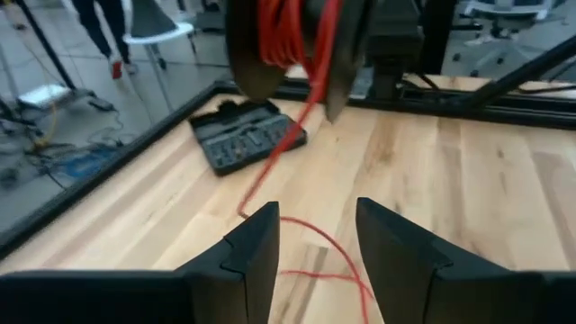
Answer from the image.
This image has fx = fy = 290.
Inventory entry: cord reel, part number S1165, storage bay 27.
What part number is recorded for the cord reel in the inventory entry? The recorded part number is S1165.
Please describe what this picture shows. The picture shows a black gripper above a light wooden table, with red cord trailing down from a dark reel, a black tray-like object on the tabletop, and chairs and a person's legs in the background.
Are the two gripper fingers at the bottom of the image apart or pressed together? The two gripper fingers are apart.
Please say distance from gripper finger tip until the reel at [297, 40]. 6 cm
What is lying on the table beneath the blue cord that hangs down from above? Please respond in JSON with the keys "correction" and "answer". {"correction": "The hanging cord is red, not blue.", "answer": "A wooden tabletop holds a black tray-like object, and part of the cord itself rests on the surface."}
